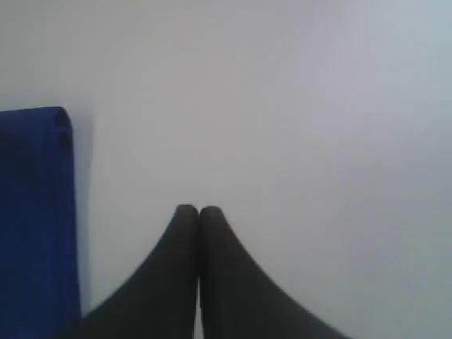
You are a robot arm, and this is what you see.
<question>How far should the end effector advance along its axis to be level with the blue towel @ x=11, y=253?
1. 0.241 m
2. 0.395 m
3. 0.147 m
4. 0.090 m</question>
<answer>4.</answer>
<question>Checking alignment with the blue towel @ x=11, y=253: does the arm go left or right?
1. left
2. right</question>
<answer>1.</answer>
